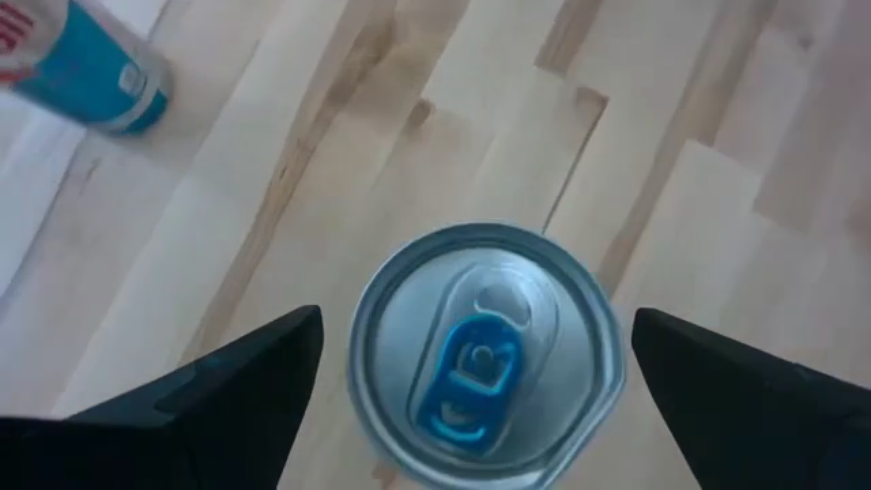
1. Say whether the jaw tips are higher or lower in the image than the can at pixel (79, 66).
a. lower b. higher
a
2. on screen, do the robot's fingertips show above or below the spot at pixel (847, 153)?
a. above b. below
b
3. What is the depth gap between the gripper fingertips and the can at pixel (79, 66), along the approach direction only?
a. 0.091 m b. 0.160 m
a
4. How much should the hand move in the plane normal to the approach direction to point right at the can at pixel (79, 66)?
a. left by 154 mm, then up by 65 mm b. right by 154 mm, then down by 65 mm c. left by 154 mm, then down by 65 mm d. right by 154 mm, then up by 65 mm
a
